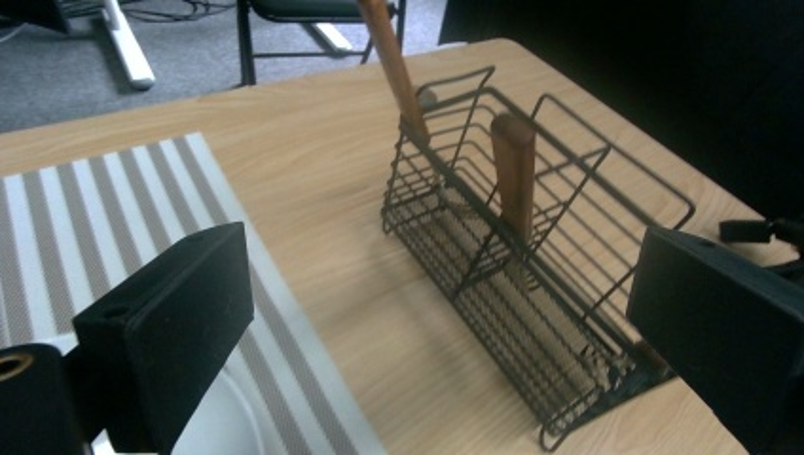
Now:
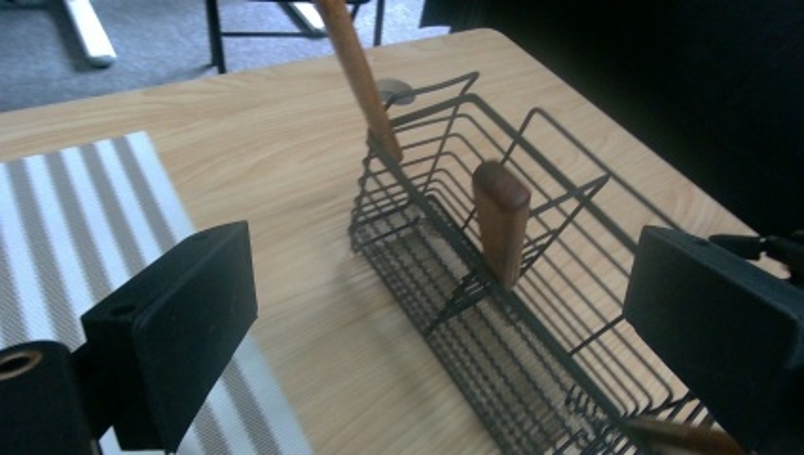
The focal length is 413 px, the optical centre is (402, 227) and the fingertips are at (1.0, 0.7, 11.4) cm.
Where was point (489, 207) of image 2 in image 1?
[503, 146]
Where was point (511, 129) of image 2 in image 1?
[523, 115]
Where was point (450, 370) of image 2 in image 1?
[476, 331]
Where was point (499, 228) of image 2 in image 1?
[512, 167]
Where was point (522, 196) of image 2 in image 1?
[528, 136]
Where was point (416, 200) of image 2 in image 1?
[446, 175]
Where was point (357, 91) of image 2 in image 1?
[391, 80]
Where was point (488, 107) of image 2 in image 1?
[503, 97]
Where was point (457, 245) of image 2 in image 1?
[484, 213]
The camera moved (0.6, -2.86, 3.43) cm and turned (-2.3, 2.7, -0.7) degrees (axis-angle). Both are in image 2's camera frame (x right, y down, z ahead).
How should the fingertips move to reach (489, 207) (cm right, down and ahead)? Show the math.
In image 1: (503, 146)
Lens distortion: small
Corrected for the turn = (503, 146) rotated by (2.3, -2.7, 0.7) degrees = (484, 131)
Parallax in y = 131 - 207 = -76 px
Pixels from centre = 131 - 227 = -96 px
Depth = (focal length · move down - pixels from centre · move ahead) / parallax = (413 · (-2.86) - (-96) · 3.43) / (-76) = (-1181.18 - (-329.28)) / (-76) = -851.9 / (-76) = 11.2 cm
Right of the camera = (x - centre x) · depth / focal length = (489 - 402) · 11.2 / 413 = 2.4 cm
Down from the camera = (y - centre y) · depth / focal length = (207 - 227) · 11.2 / 413 = -0.5 cm
Offset = (right, down, depth) - fingertips = (2.4, -0.5, 11.2) - (1.0, 0.7, 11.4) = (1.4, -1.2, -0.2) cm
Would closing now pinch that exact spot? maybe
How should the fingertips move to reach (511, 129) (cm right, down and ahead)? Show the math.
In image 1: (523, 115)
Lens distortion: small
Corrected for the turn = (523, 115) rotated by (2.3, -2.7, 0.7) degrees = (505, 100)
Parallax in y = 100 - 129 = -29 px
Pixels from centre = 100 - 227 = -127 px
Depth = (focal length · move down - pixels from centre · move ahead) / parallax = (413 · (-2.86) - (-127) · 3.43) / (-29) = (-1181.18 - (-435.61)) / (-29) = -745.57 / (-29) = 25.7 cm
Right of the camera = (x - centre x) · depth / focal length = (511 - 402) · 25.7 / 413 = 6.8 cm
Down from the camera = (y - centre y) · depth / focal length = (129 - 227) · 25.7 / 413 = -6.1 cm
Offset = (right, down, depth) - fingertips = (6.8, -6.1, 25.7) - (1.0, 0.7, 11.4) = (5.8, -6.8, 14.3) cm
Would closing now pinch that exact spot? no
